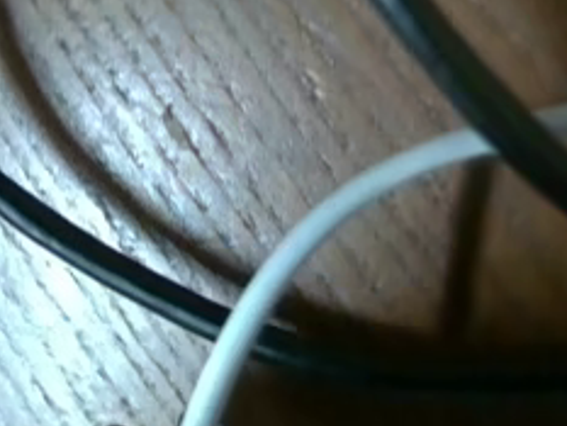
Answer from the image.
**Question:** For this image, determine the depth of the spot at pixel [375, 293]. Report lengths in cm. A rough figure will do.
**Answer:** Somewhere near 10 cm.

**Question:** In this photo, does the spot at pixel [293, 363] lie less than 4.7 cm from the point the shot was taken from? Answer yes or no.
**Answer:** No

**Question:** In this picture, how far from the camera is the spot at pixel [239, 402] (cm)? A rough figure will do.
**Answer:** I'd estimate 10 cm.

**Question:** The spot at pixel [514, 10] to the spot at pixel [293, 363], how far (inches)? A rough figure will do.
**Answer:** Around 2 in.

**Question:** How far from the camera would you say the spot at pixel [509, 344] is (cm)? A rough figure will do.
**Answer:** I'd say 9 cm.

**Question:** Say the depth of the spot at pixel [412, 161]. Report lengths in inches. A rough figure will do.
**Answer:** Depth: 4 in.

